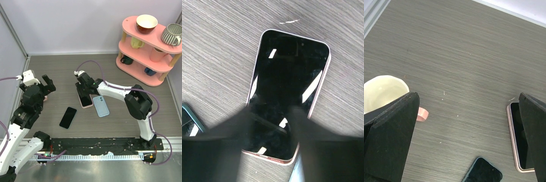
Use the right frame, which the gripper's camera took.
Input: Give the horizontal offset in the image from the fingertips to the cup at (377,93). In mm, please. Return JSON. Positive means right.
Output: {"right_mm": -159}
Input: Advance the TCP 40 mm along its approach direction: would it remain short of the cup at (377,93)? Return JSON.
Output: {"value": true}
